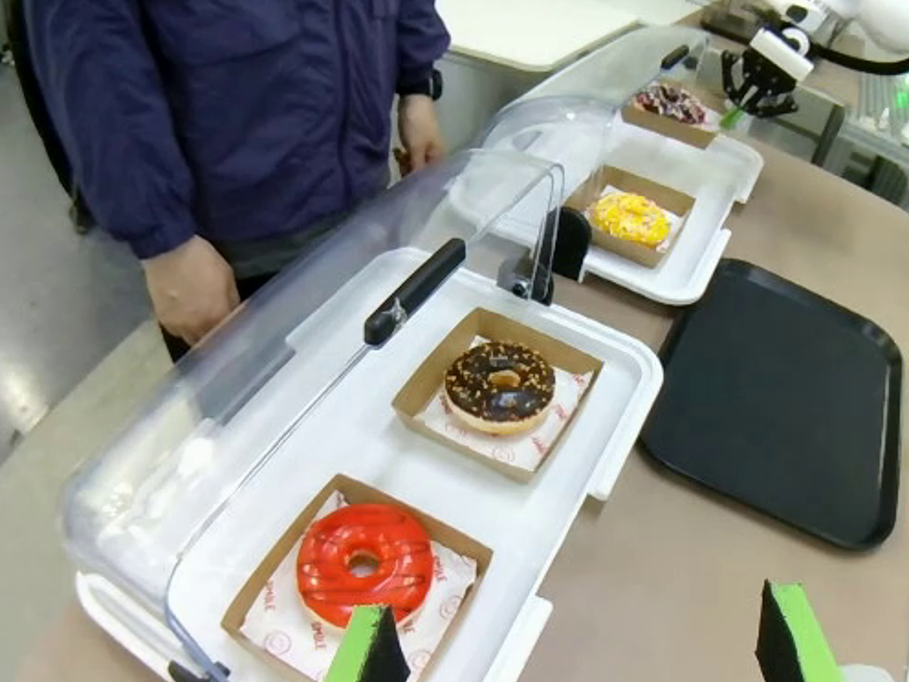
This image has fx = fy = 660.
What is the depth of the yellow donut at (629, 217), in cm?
76.0
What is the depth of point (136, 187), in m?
0.480
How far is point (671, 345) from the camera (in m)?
0.657
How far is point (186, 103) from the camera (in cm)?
50.9
